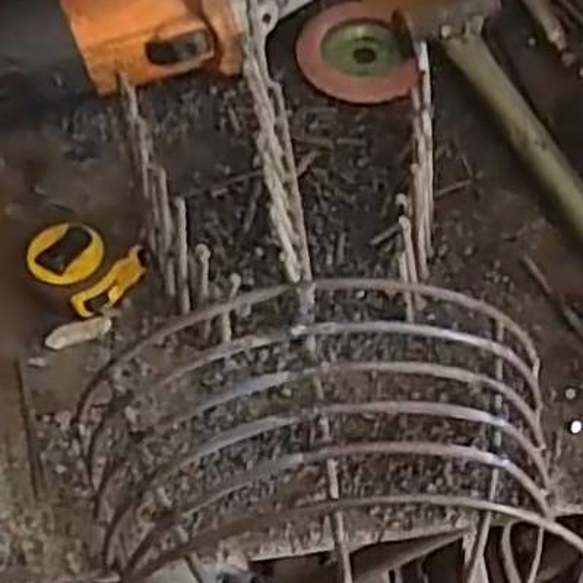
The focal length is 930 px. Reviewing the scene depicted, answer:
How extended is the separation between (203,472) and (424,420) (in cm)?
12.3

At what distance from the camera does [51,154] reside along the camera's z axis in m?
0.634

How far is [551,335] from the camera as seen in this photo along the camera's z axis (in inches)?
21.05

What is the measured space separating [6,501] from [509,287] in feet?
1.004

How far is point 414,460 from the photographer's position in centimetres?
49.5

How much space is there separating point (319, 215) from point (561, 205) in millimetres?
149

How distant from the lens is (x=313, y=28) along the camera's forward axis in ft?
2.172

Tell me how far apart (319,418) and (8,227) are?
0.277 m

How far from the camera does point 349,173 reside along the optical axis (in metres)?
0.610

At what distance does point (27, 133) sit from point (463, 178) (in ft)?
0.899

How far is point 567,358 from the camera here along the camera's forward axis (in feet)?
1.731

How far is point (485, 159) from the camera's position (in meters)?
0.607

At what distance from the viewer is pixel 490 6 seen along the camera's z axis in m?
0.635

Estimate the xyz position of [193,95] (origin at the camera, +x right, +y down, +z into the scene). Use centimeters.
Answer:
(-6.1, -12.7, 65.3)

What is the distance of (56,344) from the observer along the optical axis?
1.803 feet

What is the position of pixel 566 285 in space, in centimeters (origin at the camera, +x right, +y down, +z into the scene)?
(16.7, -0.4, 55.7)

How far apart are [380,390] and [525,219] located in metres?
0.150

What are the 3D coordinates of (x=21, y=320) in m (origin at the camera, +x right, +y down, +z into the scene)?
(-0.152, 0.019, 0.567)
